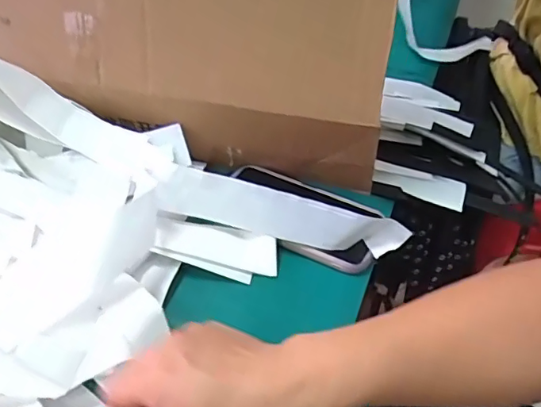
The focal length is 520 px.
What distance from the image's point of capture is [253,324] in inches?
18.02

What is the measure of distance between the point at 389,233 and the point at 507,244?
23.69 inches

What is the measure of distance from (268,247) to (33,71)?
0.312 m

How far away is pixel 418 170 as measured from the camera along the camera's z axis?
0.583m

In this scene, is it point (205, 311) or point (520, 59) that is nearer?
point (205, 311)

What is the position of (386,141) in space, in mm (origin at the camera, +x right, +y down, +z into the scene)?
(137, -73, 609)

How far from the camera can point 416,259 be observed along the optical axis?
910mm

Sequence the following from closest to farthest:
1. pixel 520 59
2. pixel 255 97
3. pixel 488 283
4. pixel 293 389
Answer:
pixel 293 389
pixel 488 283
pixel 255 97
pixel 520 59

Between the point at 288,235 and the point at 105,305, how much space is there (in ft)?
0.565

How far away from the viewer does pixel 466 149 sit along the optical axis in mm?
605

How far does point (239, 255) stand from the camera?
48.3cm

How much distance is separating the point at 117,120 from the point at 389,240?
12.44 inches

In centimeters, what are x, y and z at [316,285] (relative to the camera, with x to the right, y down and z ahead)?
(4.3, 7.6, 48.0)

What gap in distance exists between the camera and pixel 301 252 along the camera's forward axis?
493mm

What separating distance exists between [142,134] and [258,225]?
164mm

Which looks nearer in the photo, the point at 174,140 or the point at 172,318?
the point at 172,318

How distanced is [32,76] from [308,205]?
31.3 cm

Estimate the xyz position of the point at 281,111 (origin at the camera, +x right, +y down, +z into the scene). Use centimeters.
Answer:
(1.0, -8.7, 49.3)

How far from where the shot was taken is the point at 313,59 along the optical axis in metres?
0.495

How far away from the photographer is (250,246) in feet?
1.607

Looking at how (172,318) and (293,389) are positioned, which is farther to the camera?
(172,318)

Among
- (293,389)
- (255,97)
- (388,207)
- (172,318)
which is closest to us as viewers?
(293,389)

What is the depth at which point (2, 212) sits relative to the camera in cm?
44.8
